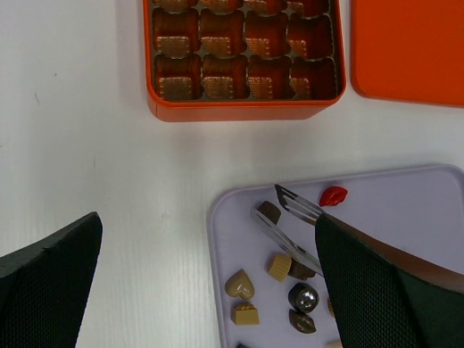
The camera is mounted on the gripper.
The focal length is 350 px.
Q1. If the tan heart near (x=239, y=285) were moved to the other side of the lid near (x=424, y=20), which way would it travel in the picture, right or left?
A1. Right.

Q2. If the picture were gradually cropped from its right side, which of the tan heart near (x=239, y=285) or the lid near (x=424, y=20) would survive longer?
A2. The tan heart.

